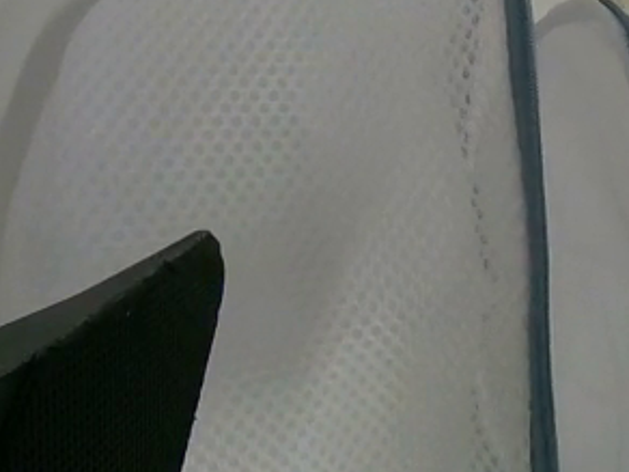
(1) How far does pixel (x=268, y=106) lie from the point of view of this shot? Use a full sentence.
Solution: Relative to the camera, pixel (x=268, y=106) sits at a depth of 19.7 cm.
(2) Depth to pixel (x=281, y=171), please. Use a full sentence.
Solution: The estimated depth of pixel (x=281, y=171) from the camera is 19.7 cm.
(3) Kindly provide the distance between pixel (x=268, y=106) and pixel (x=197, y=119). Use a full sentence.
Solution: The distance of pixel (x=268, y=106) from pixel (x=197, y=119) is about 1.6 cm.
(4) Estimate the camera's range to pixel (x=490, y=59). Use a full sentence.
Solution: Pixel (x=490, y=59) is at a depth of 19.1 cm.
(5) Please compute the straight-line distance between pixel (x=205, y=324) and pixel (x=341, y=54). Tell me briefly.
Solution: Straight-line distance, pixel (x=205, y=324) to pixel (x=341, y=54): 7.8 cm.
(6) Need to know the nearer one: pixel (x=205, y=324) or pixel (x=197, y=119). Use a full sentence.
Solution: Comparing pixel (x=205, y=324) with pixel (x=197, y=119), the nearer to the camera is pixel (x=205, y=324).
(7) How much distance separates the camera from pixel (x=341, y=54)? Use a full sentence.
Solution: The z-distance from the camera to pixel (x=341, y=54) is 19.7 cm.
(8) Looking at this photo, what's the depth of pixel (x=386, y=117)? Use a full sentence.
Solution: Along the camera's viewing axis, pixel (x=386, y=117) is 19.5 cm out.
